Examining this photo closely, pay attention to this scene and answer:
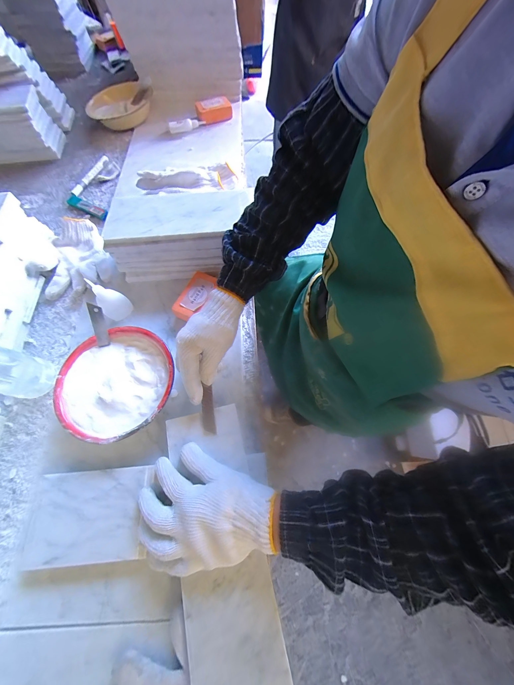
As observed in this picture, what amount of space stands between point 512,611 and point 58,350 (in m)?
0.602

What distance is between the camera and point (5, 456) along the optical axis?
1.137 feet

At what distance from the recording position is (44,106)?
0.603 meters

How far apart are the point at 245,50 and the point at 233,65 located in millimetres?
90

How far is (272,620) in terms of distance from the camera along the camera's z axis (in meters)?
0.254

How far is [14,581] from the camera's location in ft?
0.949

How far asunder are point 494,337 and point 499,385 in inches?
1.26

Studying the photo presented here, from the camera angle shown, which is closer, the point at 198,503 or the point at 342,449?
the point at 198,503

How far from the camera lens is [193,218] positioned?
393 millimetres

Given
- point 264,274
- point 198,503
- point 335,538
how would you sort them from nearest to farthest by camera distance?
point 335,538
point 198,503
point 264,274

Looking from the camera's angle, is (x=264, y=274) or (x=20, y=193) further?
(x=20, y=193)

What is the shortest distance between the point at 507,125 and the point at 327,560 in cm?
33.6

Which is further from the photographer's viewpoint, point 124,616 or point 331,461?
point 331,461

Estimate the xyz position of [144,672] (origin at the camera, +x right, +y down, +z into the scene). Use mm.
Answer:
(-122, 359, 250)

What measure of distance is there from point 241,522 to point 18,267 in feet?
1.829

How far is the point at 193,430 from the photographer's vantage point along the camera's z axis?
1.060ft

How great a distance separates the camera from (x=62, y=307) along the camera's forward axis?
442mm

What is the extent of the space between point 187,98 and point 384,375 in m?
0.925

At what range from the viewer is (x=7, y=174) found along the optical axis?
581mm

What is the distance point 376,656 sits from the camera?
32.13 inches

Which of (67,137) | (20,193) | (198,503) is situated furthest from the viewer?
(67,137)

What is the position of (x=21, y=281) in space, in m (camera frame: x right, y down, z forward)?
(-0.428, -0.111, 0.418)

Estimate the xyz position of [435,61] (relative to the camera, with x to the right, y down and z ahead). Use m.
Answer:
(0.112, -0.177, 0.144)
